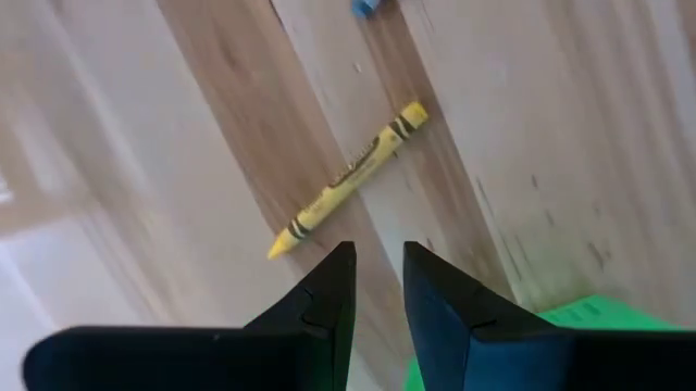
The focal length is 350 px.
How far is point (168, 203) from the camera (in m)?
0.16
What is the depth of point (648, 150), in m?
0.14
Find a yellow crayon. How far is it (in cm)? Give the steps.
Position in the image: (395, 134)
Edges: (270, 257), (422, 107)
Apparent size = sqrt((422 - 270)**2 + (257 - 107)**2) = 214 px
Actual size ~ 9.4 cm
Depth = focal length * actual size / apparent size = 350 * 9.4 / 214 = 15.4 cm
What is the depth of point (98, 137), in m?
0.16
